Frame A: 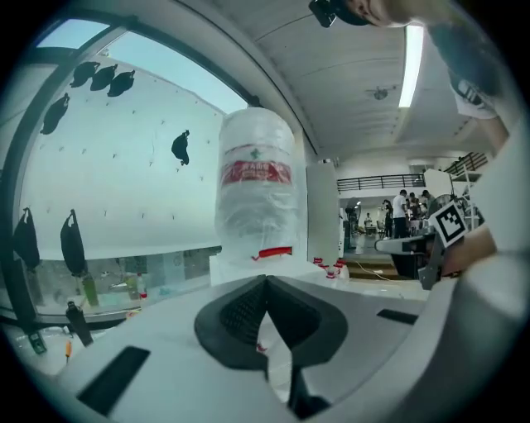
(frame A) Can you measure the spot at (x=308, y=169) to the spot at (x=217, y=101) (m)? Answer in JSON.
{"result_m": 1.51}

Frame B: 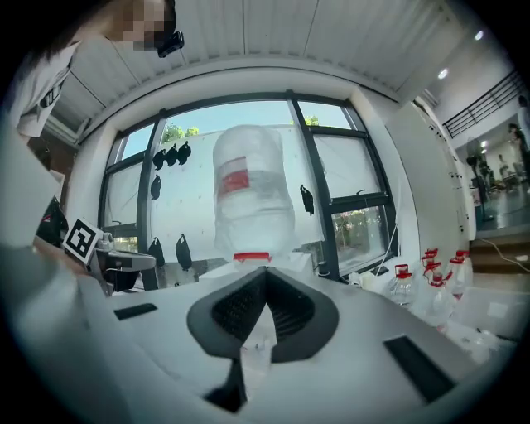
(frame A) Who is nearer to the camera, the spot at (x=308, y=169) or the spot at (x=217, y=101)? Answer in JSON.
{"result": "spot at (x=217, y=101)"}

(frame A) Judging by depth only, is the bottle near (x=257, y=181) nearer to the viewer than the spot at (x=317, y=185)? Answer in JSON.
{"result": true}

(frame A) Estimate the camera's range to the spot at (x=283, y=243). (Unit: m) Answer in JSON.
{"result_m": 0.32}

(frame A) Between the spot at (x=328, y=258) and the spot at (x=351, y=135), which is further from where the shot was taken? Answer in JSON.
{"result": "spot at (x=351, y=135)"}

